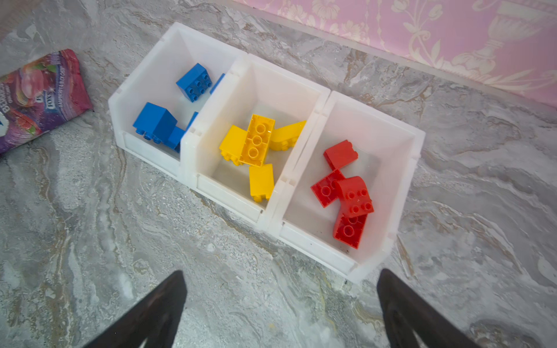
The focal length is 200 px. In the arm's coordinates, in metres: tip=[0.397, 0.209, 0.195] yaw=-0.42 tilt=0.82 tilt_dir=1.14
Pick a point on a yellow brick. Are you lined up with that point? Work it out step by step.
Yellow brick: pixel (262, 181)
Going straight down, the gripper lands at: (277, 261)
Gap right in the image: about -0.021 m
Gap up in the image: about 0.092 m
Image right, in the arm's axes = (cos(yaw), sin(yaw)) = (cos(-0.42), sin(-0.42)) = (0.913, -0.408)
Image up, in the arm's axes = (-sin(yaw), cos(yaw)) = (0.408, 0.913)
Move = gap right * image right + gap up * image up = -0.021 * (0.913, -0.408) + 0.092 * (0.408, 0.913) = (0.018, 0.093) m
Target = tip + move = (0.397, 0.209) + (0.018, 0.093) = (0.415, 0.302) m
Length of the move = sqrt(0.018^2 + 0.093^2) = 0.095 m
Lined up (within 0.02 m)? 0.095 >= 0.02, so no
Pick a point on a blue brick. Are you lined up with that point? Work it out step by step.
Blue brick: pixel (194, 83)
Going straight down, the gripper lands at: (277, 261)
Gap right in the image: about -0.133 m
Gap up in the image: about 0.242 m
Image right, in the arm's axes = (cos(yaw), sin(yaw)) = (cos(-0.42), sin(-0.42)) = (0.913, -0.408)
Image up, in the arm's axes = (-sin(yaw), cos(yaw)) = (0.408, 0.913)
Move = gap right * image right + gap up * image up = -0.133 * (0.913, -0.408) + 0.242 * (0.408, 0.913) = (-0.023, 0.275) m
Target = tip + move = (0.397, 0.209) + (-0.023, 0.275) = (0.374, 0.484) m
Length of the move = sqrt((-0.023)^2 + 0.275^2) = 0.276 m
Lined up (within 0.02 m)? 0.276 >= 0.02, so no
